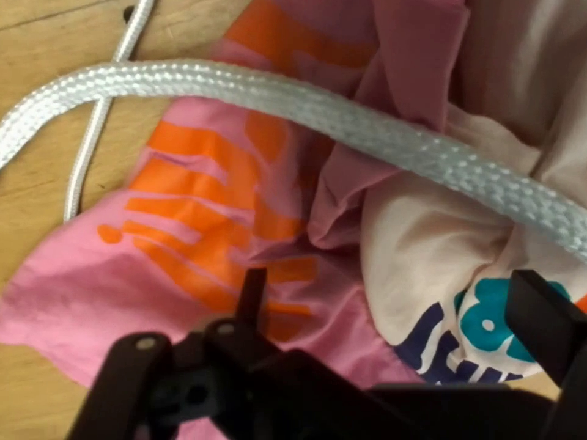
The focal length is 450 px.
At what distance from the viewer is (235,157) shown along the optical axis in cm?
19.5

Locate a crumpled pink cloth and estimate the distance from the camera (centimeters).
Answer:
[94, 299], 22.2 centimeters

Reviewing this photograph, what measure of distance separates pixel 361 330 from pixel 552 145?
0.10 m

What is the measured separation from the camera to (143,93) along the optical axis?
7.56 inches

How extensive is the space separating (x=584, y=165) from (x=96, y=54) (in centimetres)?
20.1

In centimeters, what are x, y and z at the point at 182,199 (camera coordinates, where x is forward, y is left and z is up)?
(21.1, 5.2, 1.0)

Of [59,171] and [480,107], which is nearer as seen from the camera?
[480,107]

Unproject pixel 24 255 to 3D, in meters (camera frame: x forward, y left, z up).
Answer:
(0.255, 0.150, -0.020)

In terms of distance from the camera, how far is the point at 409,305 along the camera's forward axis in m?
0.18

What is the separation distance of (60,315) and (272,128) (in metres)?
0.14

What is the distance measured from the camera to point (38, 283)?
0.751ft

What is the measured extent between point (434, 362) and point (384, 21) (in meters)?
0.15

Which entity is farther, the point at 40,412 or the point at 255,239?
the point at 40,412

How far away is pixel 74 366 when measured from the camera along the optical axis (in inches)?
9.27

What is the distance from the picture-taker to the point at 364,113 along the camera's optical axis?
0.14 metres

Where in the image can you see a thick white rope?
(339, 118)

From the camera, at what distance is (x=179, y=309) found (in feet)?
0.72

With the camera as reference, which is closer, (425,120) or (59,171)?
(425,120)

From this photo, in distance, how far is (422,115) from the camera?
13.6 centimetres
